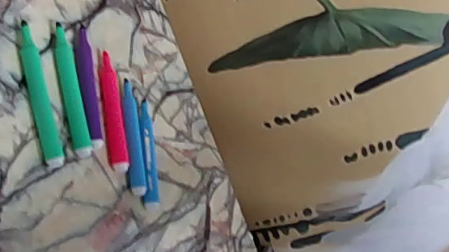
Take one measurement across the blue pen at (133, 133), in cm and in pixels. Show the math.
True size ≈ 11.8 cm
Endpoints: (128, 80), (139, 195)
Size in pixels = √((139 − 128)² + (195 − 80)²) = 116 px
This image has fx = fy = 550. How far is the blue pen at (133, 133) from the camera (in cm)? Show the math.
Distance = focal length × true size / size in pixels = 550 × 11.8 / 116 = 55.9 cm
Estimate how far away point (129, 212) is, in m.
0.498
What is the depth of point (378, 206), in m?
0.772
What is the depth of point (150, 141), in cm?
55.5
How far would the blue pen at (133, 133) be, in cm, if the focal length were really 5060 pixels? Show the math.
Distance = focal length × true size / size in pixels = 5060 × 11.8 / 116 = 514.7 cm
